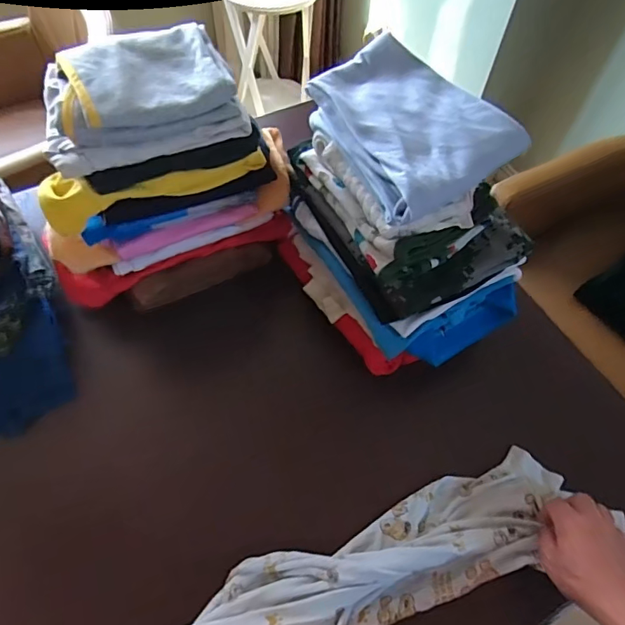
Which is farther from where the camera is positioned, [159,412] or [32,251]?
[159,412]

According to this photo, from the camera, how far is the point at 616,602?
1.516 ft

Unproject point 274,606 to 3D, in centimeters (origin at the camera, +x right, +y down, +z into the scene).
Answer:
(-4.3, 33.2, 54.7)

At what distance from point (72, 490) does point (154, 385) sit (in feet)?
0.704

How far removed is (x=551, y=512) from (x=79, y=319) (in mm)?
770

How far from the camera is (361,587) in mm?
557

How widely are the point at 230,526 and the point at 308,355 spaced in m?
0.345

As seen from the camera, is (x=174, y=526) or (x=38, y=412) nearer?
(x=38, y=412)

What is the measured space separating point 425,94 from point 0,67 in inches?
58.81

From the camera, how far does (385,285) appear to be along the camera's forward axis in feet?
1.945

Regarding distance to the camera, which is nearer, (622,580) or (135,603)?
(622,580)

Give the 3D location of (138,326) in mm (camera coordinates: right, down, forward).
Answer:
(-320, 26, 889)

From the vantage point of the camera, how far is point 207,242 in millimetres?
727

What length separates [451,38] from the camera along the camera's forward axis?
1.639 metres

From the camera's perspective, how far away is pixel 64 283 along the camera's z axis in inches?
29.57

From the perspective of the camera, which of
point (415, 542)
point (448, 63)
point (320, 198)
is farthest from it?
point (448, 63)

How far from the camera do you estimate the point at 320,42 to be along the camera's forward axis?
2.194 m

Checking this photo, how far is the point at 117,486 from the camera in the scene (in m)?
0.833

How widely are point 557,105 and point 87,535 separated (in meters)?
2.010

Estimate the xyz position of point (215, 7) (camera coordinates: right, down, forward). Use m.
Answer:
(-0.421, -1.314, 2.090)

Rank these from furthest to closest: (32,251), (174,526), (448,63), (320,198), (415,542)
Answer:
(448,63), (174,526), (32,251), (320,198), (415,542)

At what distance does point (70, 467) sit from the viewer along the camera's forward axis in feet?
2.601

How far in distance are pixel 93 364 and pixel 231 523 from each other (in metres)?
0.380
